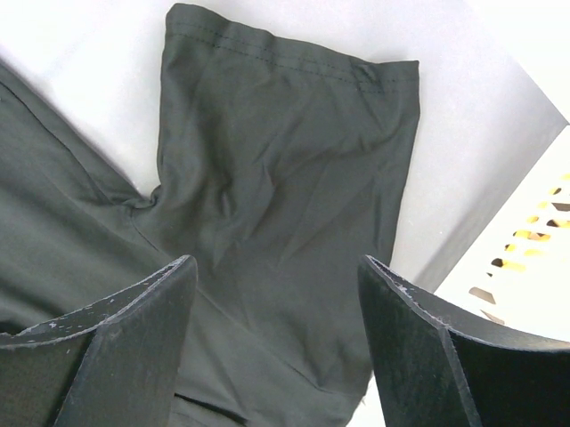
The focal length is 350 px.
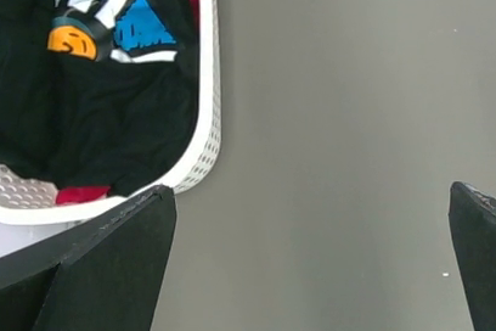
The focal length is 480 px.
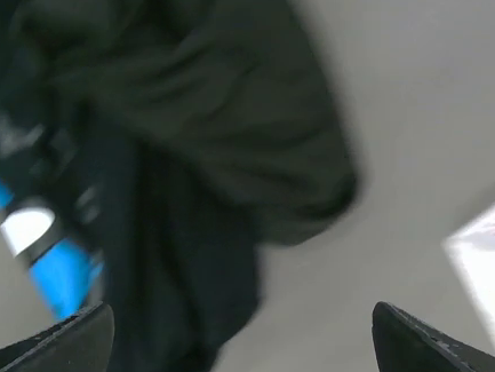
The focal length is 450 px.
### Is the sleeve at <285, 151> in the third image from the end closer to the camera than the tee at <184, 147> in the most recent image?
Yes

